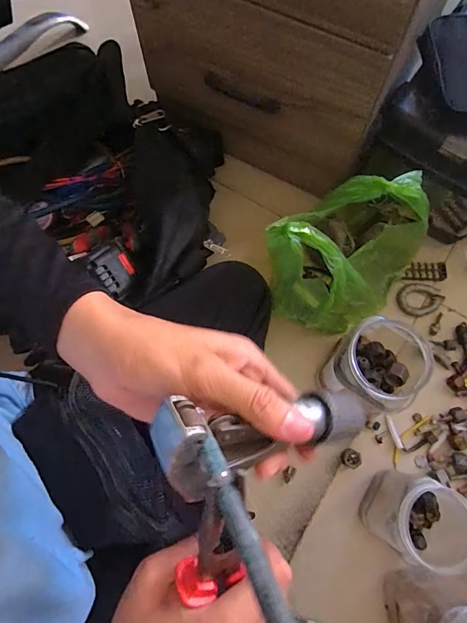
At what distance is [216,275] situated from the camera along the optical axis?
0.573m

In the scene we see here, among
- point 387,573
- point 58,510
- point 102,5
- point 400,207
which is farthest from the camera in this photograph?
point 102,5

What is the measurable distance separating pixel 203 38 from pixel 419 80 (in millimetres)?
344

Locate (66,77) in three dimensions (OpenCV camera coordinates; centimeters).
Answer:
(-25.4, -35.7, 58.4)

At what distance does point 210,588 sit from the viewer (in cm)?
20.4

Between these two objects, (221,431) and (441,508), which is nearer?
(221,431)

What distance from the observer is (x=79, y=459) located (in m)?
0.413

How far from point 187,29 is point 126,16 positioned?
1.717 ft

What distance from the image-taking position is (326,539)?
0.584 metres

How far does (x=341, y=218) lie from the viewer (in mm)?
657

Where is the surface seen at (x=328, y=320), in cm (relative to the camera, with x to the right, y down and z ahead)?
(15.0, 1.5, 60.8)

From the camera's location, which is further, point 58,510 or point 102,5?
point 102,5

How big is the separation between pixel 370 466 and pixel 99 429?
0.412 metres

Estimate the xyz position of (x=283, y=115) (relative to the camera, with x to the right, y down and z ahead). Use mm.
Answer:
(78, -305, 596)

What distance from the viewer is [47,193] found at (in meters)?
0.651

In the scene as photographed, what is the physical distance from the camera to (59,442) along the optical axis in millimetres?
416

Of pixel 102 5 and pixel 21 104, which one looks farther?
pixel 102 5

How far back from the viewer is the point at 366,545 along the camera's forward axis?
22.21 inches

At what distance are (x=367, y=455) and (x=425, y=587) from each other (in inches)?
6.78

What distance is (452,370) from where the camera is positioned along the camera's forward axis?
0.641 m

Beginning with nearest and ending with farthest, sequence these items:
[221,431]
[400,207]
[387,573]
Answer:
[221,431] < [387,573] < [400,207]

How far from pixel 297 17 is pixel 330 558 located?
73.2 cm

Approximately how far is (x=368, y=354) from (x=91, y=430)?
408 mm
